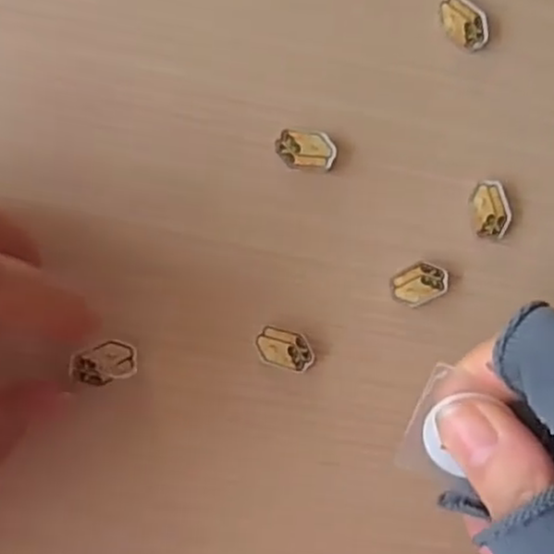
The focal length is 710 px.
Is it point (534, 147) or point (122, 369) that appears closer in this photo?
point (122, 369)

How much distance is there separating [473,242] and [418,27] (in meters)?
0.063

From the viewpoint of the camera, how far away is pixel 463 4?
0.205 meters

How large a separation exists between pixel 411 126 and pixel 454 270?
0.042 m

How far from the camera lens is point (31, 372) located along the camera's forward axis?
18.2cm

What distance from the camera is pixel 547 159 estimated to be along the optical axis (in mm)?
208

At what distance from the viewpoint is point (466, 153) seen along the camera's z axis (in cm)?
20.3

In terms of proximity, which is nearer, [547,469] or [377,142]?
[547,469]

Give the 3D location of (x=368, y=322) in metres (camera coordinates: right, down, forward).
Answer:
(0.025, 0.013, 0.196)

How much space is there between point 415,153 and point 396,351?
0.056 meters

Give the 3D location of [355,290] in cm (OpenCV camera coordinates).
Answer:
(2.2, 0.4, 19.7)

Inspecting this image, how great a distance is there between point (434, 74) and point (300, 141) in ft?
0.144

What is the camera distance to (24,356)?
7.09 inches

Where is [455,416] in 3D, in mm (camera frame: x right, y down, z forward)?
(42, 33, 165)

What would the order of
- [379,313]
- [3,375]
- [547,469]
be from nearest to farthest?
1. [547,469]
2. [3,375]
3. [379,313]

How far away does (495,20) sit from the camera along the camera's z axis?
20.9 cm

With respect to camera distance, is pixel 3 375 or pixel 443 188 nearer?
pixel 3 375

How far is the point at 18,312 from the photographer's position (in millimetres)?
148

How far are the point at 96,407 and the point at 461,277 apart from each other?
0.106 meters

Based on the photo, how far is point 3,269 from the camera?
145mm

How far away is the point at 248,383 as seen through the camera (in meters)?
0.195

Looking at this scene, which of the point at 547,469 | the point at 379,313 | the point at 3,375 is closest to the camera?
the point at 547,469
